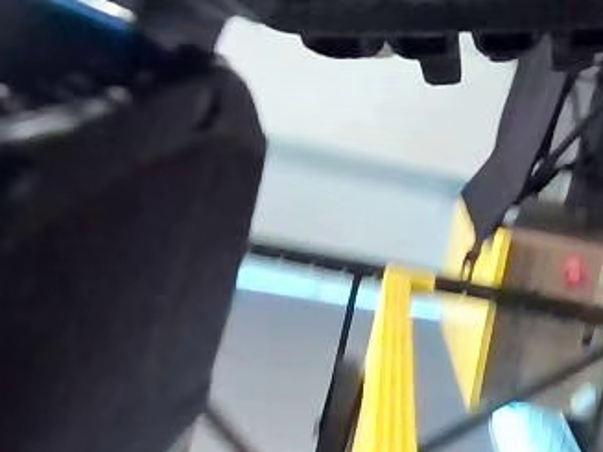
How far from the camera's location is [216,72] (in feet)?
0.203

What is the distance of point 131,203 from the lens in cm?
5.7

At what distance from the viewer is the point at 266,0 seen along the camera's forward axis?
0.062 metres

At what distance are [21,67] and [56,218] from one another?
1.5 cm

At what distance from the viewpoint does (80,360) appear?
0.060 m

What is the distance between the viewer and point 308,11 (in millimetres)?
63

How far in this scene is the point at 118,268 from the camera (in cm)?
5.9

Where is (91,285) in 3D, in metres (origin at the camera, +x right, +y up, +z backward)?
(-0.019, -0.005, -0.057)

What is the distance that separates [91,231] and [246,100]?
0.91 inches

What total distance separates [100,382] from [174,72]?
32 millimetres

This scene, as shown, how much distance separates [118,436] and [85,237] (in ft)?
0.088

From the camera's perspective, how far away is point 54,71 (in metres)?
0.056

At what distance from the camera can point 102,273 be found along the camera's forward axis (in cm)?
5.8

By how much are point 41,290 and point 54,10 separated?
2.7 cm

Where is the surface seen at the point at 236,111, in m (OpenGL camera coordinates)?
(-0.007, 0.013, -0.066)

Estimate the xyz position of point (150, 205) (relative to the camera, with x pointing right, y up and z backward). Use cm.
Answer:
(-1.5, 0.2, -6.0)

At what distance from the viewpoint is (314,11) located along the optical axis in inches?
2.47

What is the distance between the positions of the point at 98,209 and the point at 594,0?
0.180 feet
